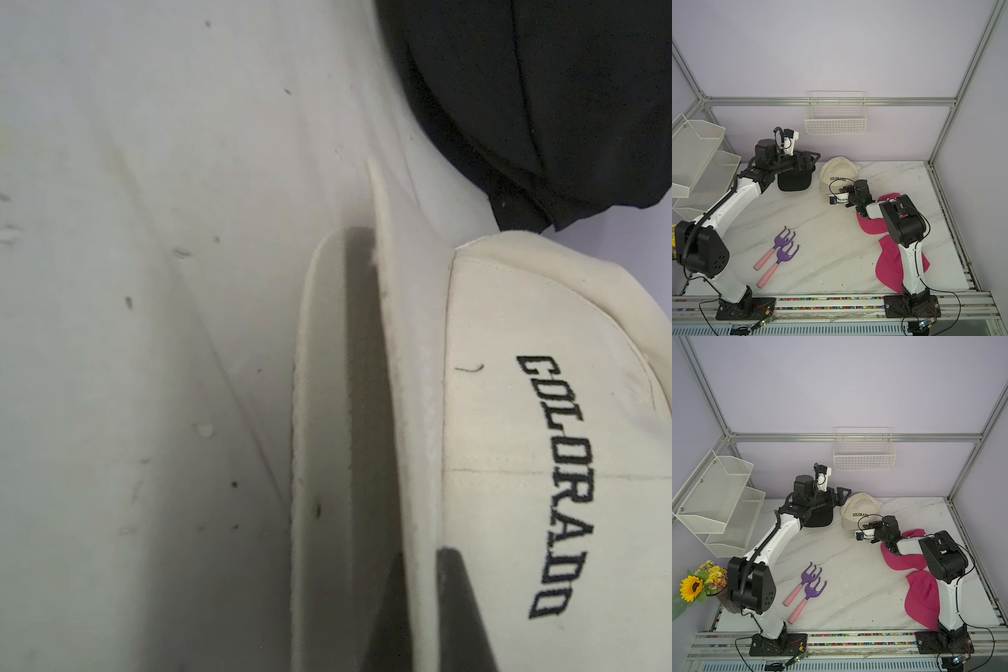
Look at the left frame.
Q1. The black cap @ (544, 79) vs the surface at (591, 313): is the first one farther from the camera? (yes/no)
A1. yes

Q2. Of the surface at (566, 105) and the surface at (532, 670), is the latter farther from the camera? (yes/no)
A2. no

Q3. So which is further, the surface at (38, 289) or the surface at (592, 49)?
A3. surface at (592, 49)

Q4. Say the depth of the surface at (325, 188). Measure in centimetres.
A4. 15.6

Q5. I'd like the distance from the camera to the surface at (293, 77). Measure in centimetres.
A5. 15.0

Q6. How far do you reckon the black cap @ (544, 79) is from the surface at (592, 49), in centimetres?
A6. 2.4

